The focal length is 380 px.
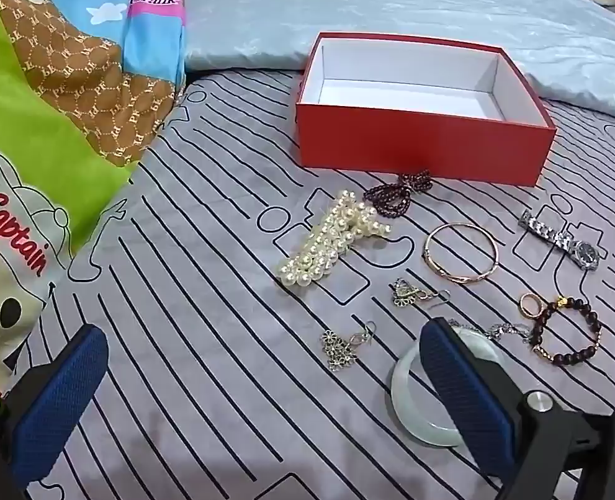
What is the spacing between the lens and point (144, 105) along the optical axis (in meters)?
0.443

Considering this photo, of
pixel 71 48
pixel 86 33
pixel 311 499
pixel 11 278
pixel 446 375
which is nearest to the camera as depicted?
pixel 446 375

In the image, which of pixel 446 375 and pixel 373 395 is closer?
pixel 446 375

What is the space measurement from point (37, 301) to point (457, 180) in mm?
377

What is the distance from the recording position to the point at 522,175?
305mm

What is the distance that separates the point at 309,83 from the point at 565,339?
0.315 m

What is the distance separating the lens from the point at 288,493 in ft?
0.582

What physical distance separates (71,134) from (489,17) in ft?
2.238

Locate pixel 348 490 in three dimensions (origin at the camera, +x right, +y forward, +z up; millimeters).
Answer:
(26, 178, -131)

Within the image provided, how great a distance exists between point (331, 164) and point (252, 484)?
26.0cm

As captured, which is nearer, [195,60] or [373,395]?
[373,395]

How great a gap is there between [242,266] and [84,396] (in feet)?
0.613

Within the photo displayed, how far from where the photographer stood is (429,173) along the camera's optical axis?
322 millimetres

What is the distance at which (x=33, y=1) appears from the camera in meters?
0.291

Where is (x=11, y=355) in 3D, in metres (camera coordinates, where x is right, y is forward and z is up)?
(-0.231, 0.230, -0.093)

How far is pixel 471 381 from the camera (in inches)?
3.27

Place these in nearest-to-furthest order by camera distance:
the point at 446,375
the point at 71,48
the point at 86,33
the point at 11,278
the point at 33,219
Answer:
1. the point at 446,375
2. the point at 11,278
3. the point at 33,219
4. the point at 71,48
5. the point at 86,33

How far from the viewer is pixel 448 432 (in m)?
0.194

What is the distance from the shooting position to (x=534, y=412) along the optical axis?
0.068m

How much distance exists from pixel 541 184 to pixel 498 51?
0.605 ft

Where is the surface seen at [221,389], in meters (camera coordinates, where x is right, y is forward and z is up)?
(-0.050, 0.217, -0.085)

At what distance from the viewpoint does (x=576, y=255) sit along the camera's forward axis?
25.9cm

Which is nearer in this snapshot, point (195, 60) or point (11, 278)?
point (11, 278)
